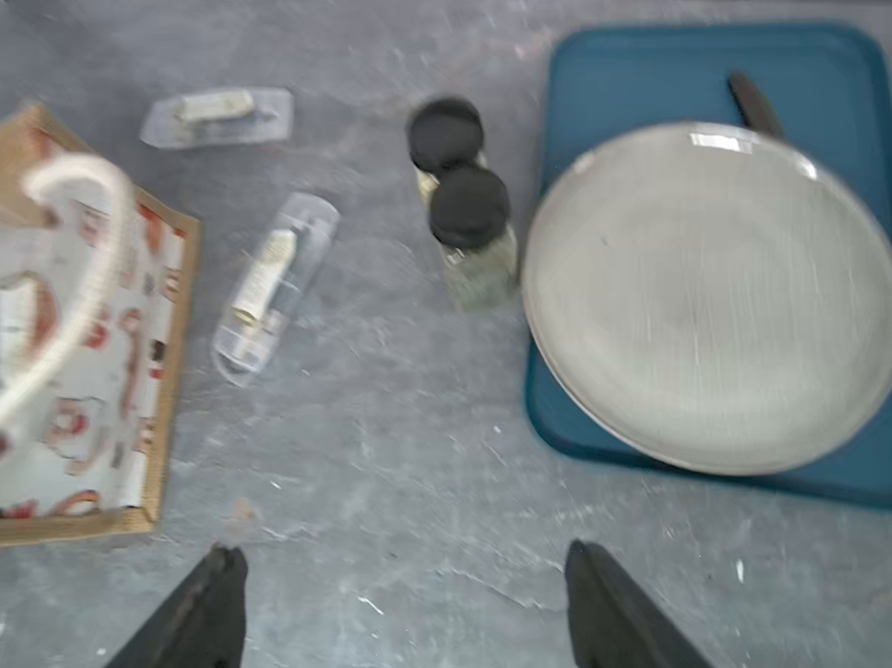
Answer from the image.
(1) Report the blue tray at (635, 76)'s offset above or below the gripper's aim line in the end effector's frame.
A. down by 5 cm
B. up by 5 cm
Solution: B. up by 5 cm
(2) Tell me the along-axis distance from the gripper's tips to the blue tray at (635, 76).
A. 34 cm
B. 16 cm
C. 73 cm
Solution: A. 34 cm
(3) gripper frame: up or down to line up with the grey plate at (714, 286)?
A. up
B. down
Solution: B. down
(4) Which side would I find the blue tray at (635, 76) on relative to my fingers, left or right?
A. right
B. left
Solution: A. right
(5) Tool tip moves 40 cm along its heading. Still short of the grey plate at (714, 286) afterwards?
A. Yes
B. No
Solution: B. No
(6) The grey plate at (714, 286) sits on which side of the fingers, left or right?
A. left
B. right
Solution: B. right
